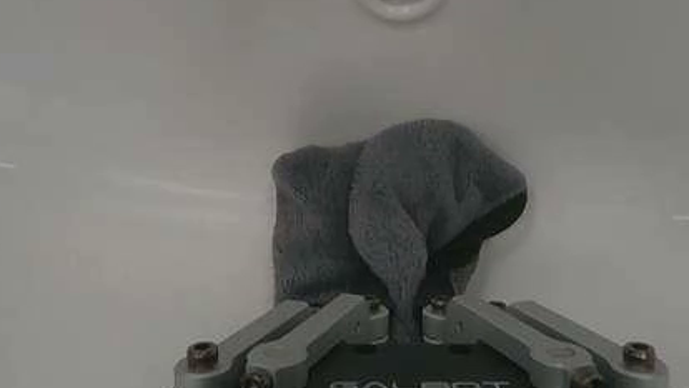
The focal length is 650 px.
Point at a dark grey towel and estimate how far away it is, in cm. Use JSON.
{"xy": [390, 215], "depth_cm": 18.6}
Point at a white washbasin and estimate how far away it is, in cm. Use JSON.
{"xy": [100, 15], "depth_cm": 21.5}
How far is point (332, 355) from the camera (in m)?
0.132
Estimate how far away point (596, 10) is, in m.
0.195
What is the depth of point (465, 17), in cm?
20.2
